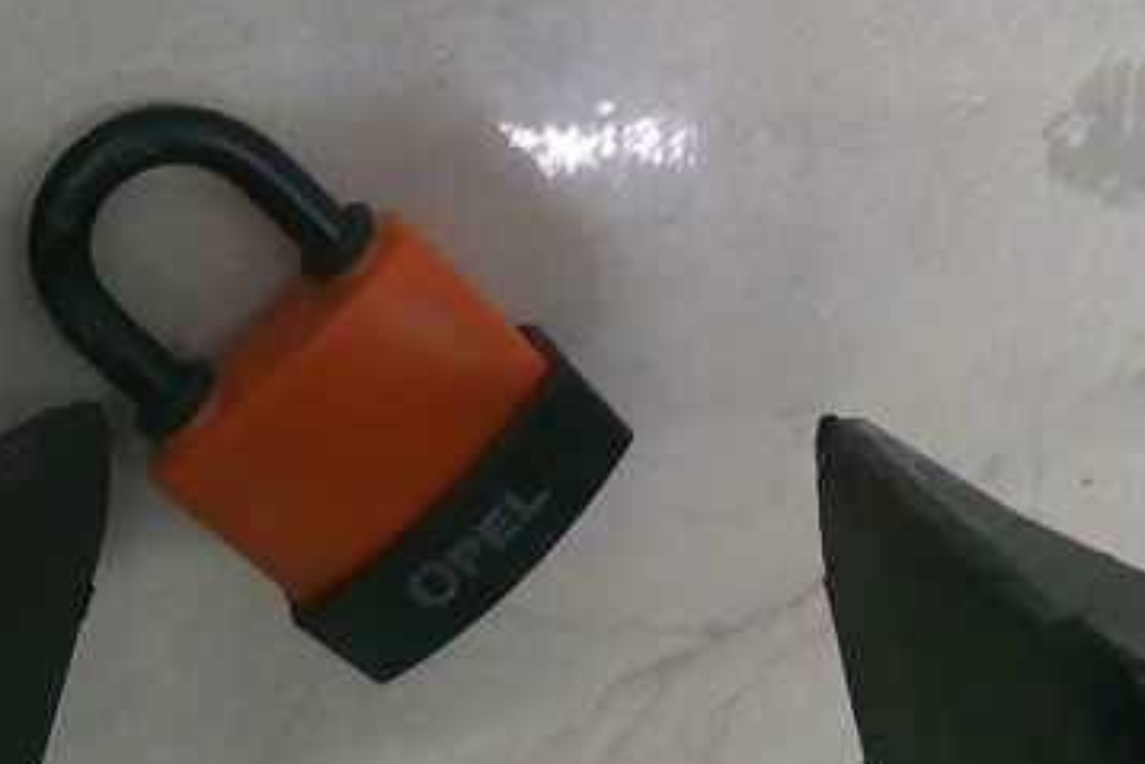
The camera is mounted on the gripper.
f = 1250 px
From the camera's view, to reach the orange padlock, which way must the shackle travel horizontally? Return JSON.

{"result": "right"}

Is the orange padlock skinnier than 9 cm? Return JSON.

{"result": true}

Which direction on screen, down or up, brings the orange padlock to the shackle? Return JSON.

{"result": "up"}

